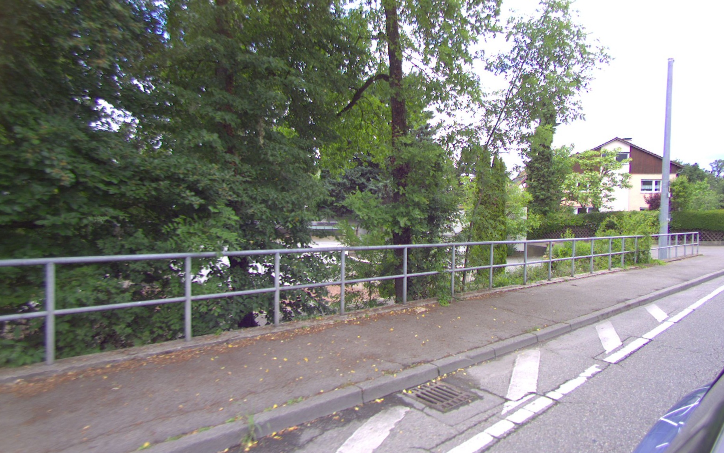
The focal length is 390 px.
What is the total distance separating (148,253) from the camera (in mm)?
4239

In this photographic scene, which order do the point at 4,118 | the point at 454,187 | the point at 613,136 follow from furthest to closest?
the point at 613,136
the point at 454,187
the point at 4,118

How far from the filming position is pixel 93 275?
4.28 meters

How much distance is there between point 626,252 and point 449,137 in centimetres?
958

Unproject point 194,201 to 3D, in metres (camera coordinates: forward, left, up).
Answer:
(5.36, 2.31, 0.33)

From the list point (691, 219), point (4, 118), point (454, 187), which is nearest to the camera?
point (4, 118)

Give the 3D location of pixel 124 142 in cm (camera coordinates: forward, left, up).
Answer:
(445, 272, 93)

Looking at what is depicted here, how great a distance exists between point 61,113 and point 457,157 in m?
5.80

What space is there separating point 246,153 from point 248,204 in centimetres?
124

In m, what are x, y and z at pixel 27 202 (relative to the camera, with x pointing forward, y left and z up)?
(3.69, 3.18, 0.22)

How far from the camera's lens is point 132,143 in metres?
4.56

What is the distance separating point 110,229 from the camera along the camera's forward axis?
182 inches

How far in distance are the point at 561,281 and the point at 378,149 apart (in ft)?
18.7

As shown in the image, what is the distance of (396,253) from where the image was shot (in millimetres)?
7259

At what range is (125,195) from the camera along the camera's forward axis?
4.20 metres

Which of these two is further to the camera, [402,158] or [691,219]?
[691,219]

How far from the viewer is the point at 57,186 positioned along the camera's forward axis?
3.81m

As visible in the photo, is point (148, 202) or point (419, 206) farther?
point (419, 206)

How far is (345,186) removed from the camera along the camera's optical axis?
93.0ft

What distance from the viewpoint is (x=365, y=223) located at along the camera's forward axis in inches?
265

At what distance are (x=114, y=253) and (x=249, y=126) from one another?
2.93 m

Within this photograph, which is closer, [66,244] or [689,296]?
[66,244]

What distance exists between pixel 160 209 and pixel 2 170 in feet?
5.38
